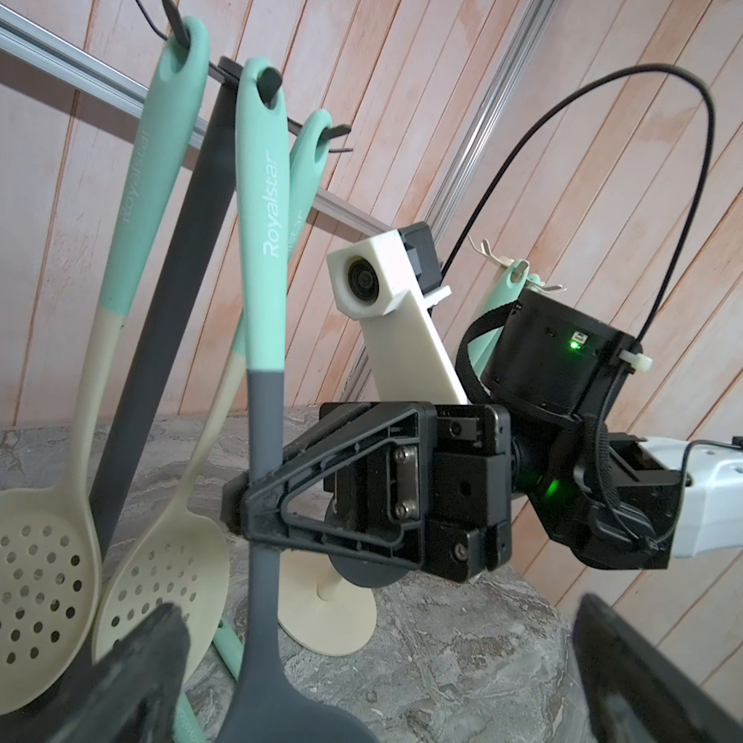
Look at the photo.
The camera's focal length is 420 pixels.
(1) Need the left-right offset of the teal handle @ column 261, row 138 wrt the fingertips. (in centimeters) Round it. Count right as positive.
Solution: -4
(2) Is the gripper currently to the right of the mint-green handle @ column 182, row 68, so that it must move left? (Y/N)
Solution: Y
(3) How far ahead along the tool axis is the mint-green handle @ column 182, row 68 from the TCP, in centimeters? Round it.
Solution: 11
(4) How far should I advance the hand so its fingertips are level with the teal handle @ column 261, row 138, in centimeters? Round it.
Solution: 10
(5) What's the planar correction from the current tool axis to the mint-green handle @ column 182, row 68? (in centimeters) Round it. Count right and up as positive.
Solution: [-7, 11]
